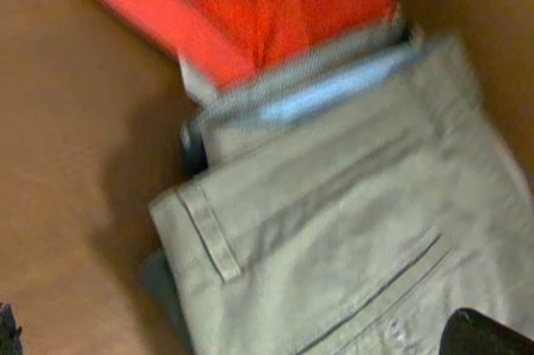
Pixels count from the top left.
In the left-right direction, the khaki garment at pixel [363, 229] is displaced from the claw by 7.9 cm to the right.
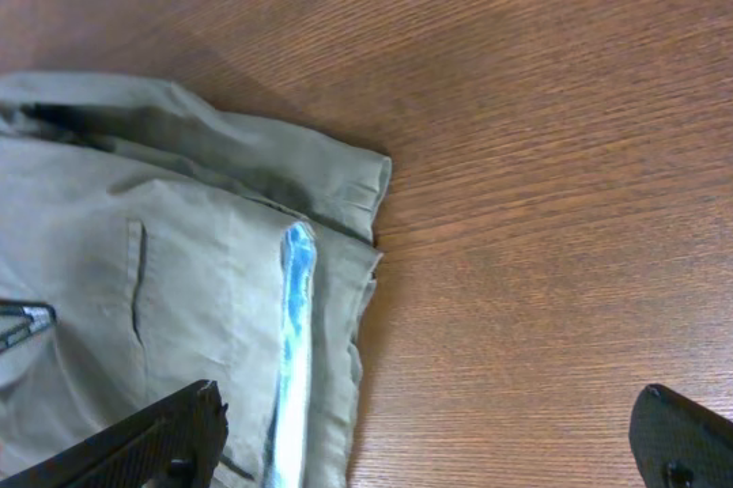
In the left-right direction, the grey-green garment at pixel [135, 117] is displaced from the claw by 18.4 cm to the left.
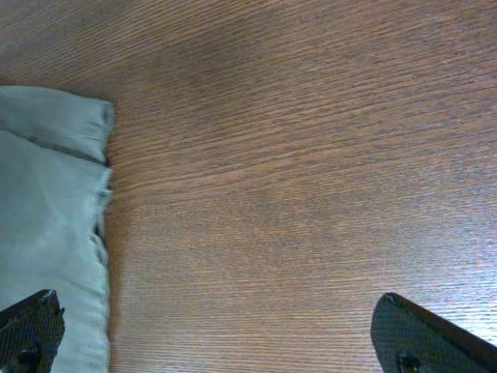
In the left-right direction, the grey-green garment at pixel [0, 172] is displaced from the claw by 18.2 cm to the left.
